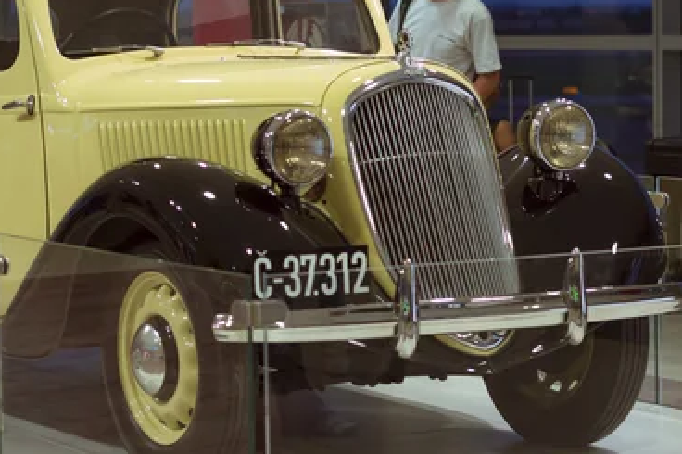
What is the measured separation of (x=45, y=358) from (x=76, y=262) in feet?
0.82

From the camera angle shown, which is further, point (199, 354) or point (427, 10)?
point (427, 10)

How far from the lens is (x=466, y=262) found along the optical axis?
4.52m

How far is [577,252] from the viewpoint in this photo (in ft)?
14.1

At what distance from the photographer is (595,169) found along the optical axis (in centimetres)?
528

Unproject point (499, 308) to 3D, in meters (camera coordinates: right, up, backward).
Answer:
(0.37, -0.19, -4.33)

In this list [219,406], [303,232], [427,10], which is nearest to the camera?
[219,406]

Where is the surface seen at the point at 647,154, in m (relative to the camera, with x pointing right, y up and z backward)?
(1.27, 0.30, -7.59)

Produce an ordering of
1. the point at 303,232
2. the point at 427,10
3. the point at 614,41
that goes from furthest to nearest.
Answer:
the point at 614,41 → the point at 427,10 → the point at 303,232

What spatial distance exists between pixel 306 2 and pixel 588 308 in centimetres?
209

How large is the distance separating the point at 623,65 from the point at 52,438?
706 cm

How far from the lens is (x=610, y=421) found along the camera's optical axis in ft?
14.9

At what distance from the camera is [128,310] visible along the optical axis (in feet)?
13.4

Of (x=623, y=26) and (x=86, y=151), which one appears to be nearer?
(x=86, y=151)

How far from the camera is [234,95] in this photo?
16.3ft

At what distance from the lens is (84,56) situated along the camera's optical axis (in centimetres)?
550

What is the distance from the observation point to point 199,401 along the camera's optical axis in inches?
152

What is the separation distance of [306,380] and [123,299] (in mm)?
499

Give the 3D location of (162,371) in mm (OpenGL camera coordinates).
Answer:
(-404, -327, -4124)

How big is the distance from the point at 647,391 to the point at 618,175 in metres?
1.01

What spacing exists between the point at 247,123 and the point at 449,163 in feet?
1.81

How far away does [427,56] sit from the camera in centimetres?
709
